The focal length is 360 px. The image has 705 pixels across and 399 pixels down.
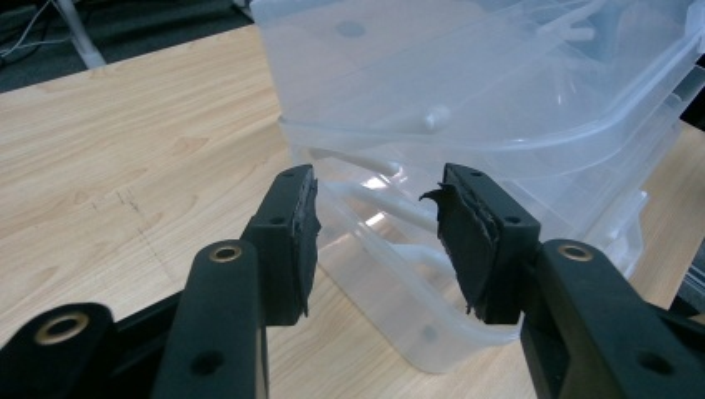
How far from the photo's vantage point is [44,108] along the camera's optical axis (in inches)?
14.88

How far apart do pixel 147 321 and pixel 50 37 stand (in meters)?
2.004

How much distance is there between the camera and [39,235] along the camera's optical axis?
0.292 m

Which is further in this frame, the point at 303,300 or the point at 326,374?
the point at 326,374

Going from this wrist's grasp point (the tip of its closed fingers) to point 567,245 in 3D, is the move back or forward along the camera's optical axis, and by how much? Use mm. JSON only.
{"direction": "back", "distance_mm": 39}

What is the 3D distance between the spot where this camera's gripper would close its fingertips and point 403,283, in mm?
94

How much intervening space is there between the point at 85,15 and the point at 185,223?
192.0 centimetres

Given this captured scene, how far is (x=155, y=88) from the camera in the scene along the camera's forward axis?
418 mm

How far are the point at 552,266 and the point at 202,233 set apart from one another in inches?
11.61

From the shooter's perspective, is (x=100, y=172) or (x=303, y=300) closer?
(x=303, y=300)

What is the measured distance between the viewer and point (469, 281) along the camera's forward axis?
3.64 inches

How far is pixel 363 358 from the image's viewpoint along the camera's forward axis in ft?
0.862

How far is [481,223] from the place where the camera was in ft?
0.287

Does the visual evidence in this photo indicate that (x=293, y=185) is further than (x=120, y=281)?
No

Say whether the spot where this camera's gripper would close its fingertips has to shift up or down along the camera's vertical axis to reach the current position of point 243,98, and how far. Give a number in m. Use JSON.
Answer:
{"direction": "up", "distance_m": 0.126}

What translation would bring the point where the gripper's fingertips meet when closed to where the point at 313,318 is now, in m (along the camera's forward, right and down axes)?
(0.163, -0.040, 0.084)

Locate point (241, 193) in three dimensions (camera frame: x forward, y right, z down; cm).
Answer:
(34.0, -10.4, -0.6)

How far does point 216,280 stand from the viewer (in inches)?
2.60

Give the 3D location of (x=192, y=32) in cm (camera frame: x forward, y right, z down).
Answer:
(167.7, -75.1, -78.3)

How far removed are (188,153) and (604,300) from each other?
0.373 meters

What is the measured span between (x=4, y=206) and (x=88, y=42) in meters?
1.487

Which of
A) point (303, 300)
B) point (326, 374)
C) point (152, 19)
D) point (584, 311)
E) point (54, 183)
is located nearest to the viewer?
point (584, 311)

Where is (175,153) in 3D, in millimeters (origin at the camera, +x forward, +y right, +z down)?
(361, -178, -46)

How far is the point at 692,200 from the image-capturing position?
1.342 feet

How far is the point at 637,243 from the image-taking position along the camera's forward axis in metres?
0.283

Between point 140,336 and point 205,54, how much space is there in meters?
0.485

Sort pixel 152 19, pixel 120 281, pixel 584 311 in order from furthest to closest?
pixel 152 19 → pixel 120 281 → pixel 584 311
